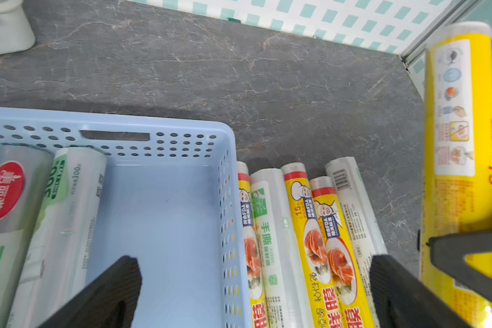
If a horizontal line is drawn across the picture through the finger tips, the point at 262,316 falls below it.
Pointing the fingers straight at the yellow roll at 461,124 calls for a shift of 13.4 cm to the right and 2.5 cm up.
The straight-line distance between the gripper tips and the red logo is 25.8 cm.
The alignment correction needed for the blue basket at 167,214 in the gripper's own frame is 10.0 cm to the left and 12.3 cm down.
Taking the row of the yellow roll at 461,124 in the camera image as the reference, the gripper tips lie below it.
